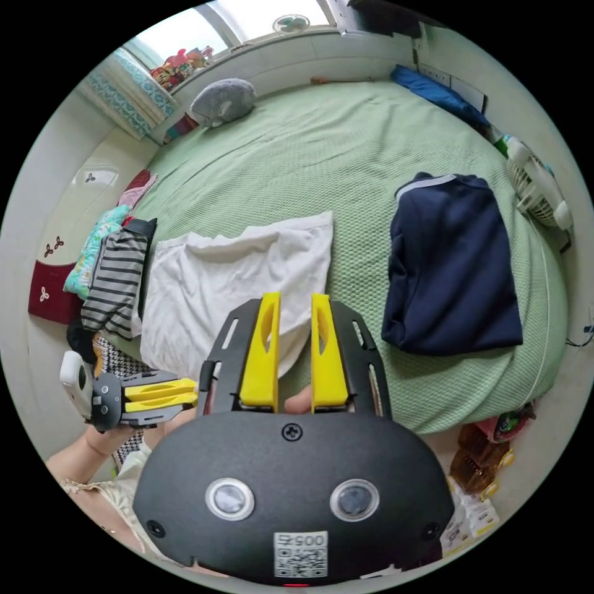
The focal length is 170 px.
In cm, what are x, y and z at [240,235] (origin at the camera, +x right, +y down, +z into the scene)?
(-13.7, -14.9, 36.8)

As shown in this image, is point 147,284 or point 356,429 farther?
point 147,284

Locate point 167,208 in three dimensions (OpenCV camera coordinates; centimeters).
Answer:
(-56.9, -39.5, 55.0)

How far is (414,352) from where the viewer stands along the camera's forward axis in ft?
0.634

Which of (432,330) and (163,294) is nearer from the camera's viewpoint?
(432,330)

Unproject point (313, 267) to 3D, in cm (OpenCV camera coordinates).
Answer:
(2.2, -5.3, 27.3)

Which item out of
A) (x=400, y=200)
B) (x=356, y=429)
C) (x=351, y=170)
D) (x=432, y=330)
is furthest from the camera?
(x=351, y=170)

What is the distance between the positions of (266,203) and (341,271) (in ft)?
0.807

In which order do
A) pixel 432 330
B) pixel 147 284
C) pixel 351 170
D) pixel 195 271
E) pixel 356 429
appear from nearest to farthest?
pixel 356 429 < pixel 432 330 < pixel 351 170 < pixel 195 271 < pixel 147 284

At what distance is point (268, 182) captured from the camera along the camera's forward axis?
385mm

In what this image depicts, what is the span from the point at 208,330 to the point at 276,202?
0.319m

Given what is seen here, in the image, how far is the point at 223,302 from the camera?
333 mm

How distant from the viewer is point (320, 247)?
283 mm

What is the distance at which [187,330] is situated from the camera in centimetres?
36.3

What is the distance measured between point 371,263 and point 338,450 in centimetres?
27.8

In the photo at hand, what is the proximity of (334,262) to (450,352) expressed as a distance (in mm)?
237

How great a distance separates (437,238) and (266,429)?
29.8 centimetres

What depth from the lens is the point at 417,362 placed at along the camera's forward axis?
0.738 ft

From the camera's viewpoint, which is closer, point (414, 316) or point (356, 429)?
point (356, 429)

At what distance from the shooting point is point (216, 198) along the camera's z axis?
44.8 centimetres

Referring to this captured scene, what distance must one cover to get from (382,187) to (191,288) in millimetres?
496

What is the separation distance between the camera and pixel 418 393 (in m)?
0.216

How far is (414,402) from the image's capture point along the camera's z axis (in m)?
0.217
